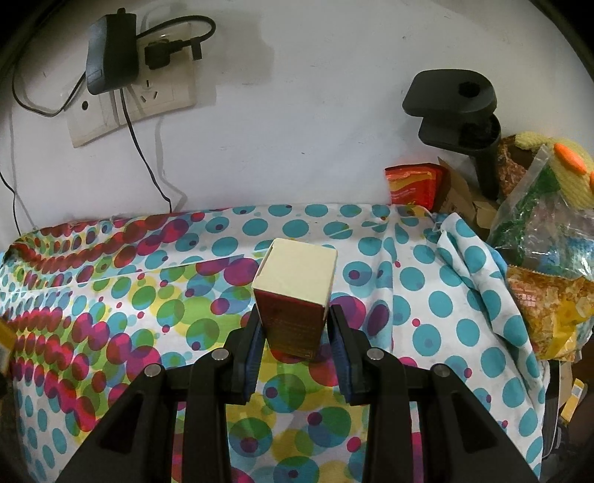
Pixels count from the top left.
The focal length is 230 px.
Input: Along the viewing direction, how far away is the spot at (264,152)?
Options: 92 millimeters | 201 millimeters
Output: 201 millimeters
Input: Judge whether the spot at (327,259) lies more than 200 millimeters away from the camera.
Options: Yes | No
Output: No
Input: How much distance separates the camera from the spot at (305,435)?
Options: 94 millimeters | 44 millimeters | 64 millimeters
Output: 94 millimeters
